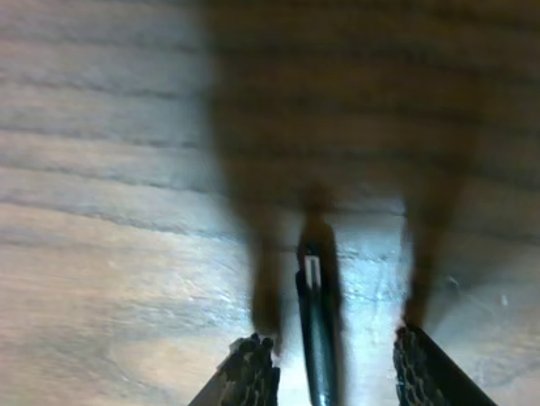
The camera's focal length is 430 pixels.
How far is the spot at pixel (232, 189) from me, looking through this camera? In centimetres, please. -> roughly 7.8 cm
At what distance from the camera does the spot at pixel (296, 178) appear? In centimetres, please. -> roughly 7.5 cm
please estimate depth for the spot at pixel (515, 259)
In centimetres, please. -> roughly 7.5 cm
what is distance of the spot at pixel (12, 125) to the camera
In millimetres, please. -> roughly 80 mm
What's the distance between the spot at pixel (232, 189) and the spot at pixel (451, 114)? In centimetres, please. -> roughly 4.0 cm
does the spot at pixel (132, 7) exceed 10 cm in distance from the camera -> no
